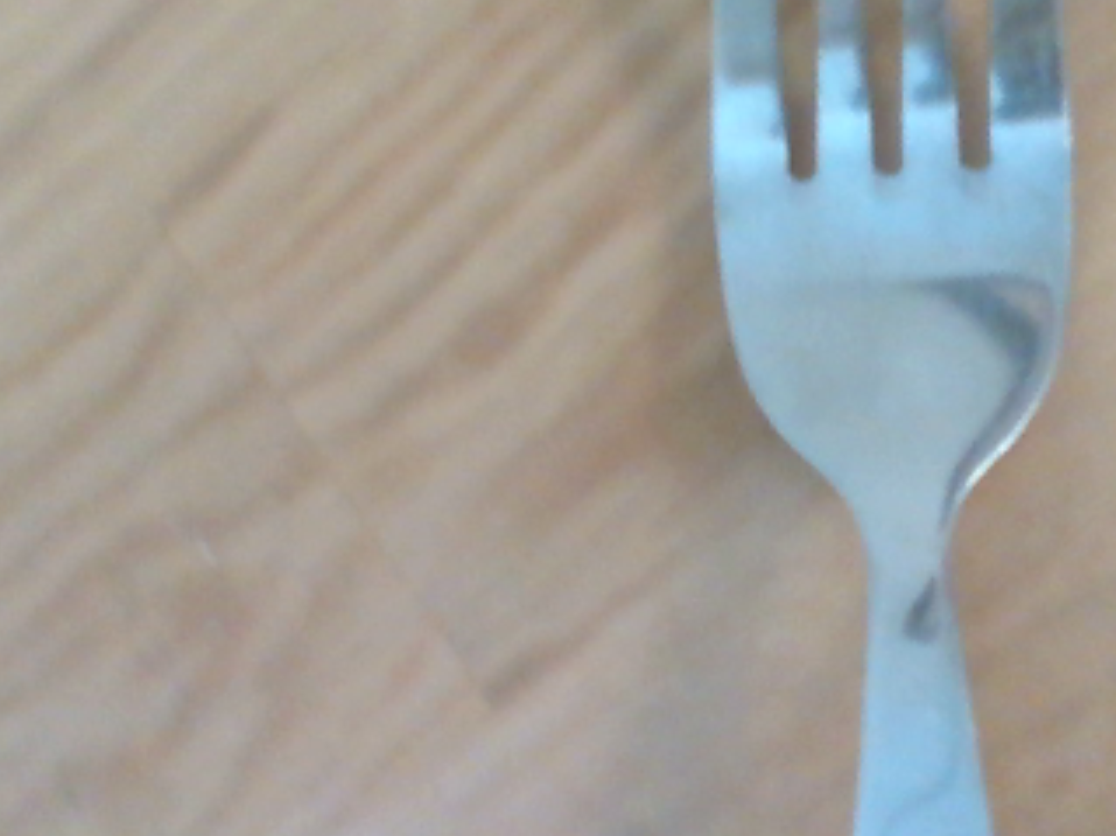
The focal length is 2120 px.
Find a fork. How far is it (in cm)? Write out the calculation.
Location: (897, 299)
Edges: (750, 388), (1044, 388)
Span in pixels = 1044 - 750 = 294 px
True span ≈ 2.2 cm
Depth = focal length * true span / span in pixels = 2120 * 2.2 / 294 = 15.9 cm
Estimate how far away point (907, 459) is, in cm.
16.0
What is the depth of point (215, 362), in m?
0.178
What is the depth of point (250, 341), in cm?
17.8
